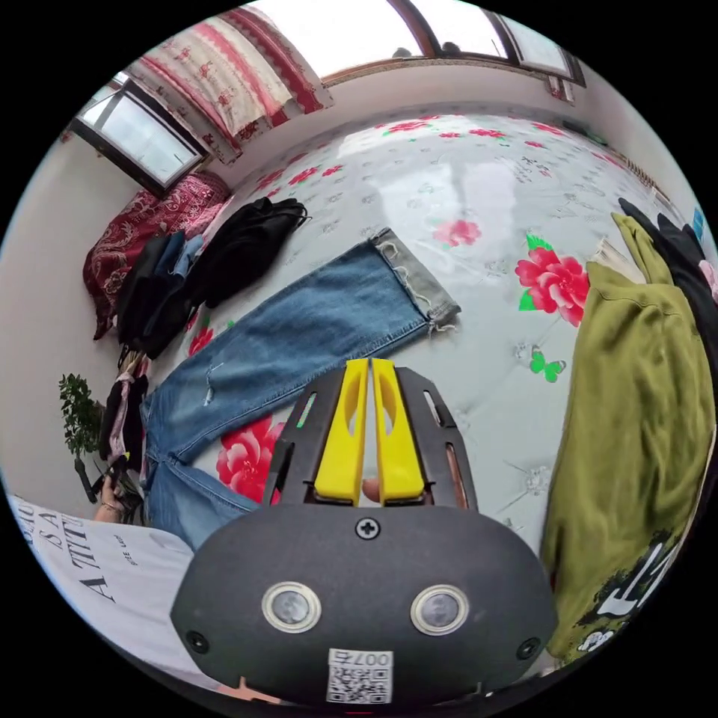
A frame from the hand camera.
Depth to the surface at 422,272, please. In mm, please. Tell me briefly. Approximately 268 mm.
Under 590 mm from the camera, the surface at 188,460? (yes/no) yes
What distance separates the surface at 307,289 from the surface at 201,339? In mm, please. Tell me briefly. 358 mm
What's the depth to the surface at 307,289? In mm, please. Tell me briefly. It's about 332 mm away.
